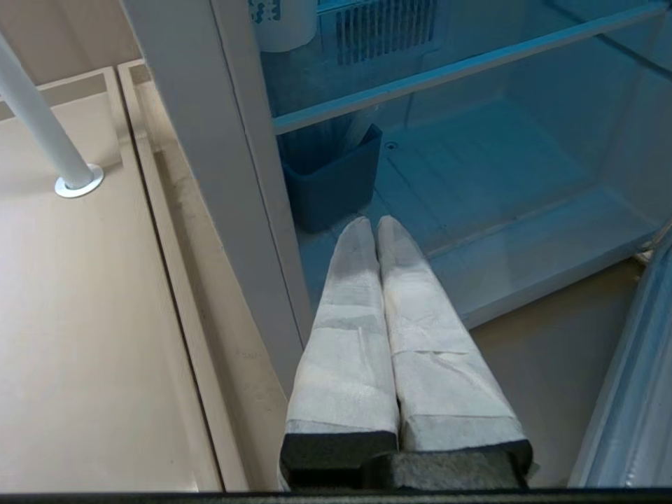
Question: the depth at the fridge at pixel (x=502, y=209)?
Answer: ~42.4 cm

Question: Guess how far the surface at (x=645, y=279) is from the lens.
Answer: ~40.2 cm

Question: I need the actual distance from the fridge at pixel (x=502, y=209) to the surface at (x=143, y=281), not the on-screen one.
Answer: ~36.0 cm

Question: Of the surface at (x=549, y=346) and the surface at (x=157, y=266), which lies nearer to the camera?
Answer: the surface at (x=549, y=346)

Question: How far is the surface at (x=29, y=403) from me, looking through this camera?
Answer: ~39.0 cm

Question: Checking: how far is the surface at (x=143, y=281) from my camera right now?
Answer: ~46.3 cm

Question: Tell me how far into the scene the surface at (x=103, y=316) sits, measured from the camera.
Answer: ~44.0 cm

